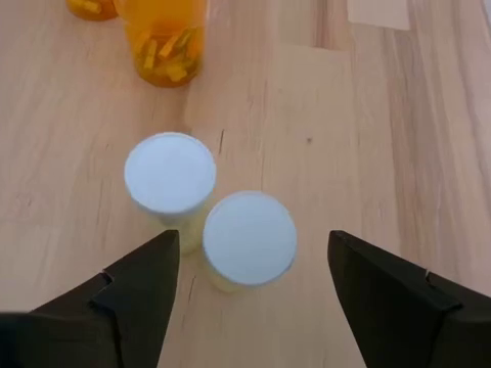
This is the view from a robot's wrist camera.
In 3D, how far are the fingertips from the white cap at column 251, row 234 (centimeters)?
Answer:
1.9 cm.
